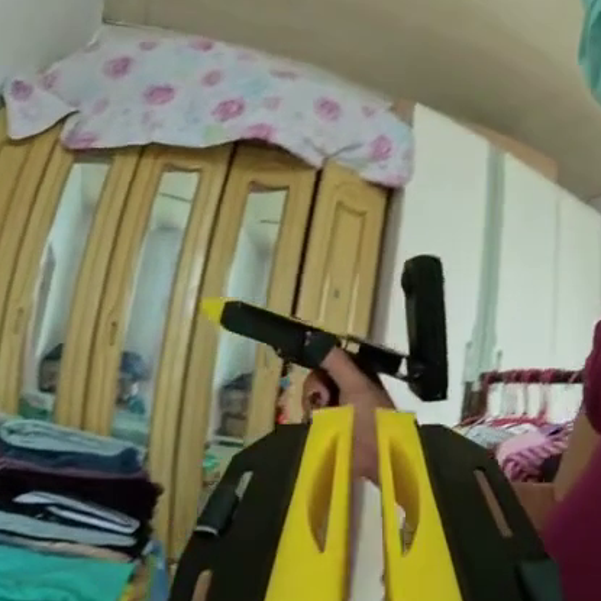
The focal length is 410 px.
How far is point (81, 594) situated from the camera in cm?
81.9

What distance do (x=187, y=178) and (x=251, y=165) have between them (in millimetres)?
375

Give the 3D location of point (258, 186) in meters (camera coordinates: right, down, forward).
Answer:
(-0.256, -0.688, 2.466)

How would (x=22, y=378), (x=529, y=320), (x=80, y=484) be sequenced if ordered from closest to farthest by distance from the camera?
(x=80, y=484), (x=22, y=378), (x=529, y=320)

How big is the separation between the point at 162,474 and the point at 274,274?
4.150ft

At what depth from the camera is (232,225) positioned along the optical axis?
7.849 ft

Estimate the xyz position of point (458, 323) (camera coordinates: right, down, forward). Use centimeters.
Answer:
(99.0, 11.5, 246.7)

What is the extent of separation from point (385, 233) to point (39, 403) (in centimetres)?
225.5

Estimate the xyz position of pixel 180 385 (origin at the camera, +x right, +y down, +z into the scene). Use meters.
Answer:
(-0.661, 0.434, 2.158)

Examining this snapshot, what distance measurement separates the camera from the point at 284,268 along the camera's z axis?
7.757ft

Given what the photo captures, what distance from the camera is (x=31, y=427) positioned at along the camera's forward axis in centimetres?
129.8

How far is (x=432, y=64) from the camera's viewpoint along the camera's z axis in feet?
8.776

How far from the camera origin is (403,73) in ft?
9.263

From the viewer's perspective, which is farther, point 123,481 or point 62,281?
point 62,281

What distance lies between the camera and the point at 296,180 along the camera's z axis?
247.7cm

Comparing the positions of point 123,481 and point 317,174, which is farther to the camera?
point 317,174

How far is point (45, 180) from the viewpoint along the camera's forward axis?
2106mm

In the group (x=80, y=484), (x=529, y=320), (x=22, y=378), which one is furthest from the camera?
(x=529, y=320)

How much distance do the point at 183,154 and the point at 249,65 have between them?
0.714 m

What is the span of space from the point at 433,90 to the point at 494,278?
1.527 meters

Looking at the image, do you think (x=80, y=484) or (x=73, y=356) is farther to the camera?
(x=73, y=356)

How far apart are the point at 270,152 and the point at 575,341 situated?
2.707 metres

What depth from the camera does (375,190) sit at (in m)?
2.656
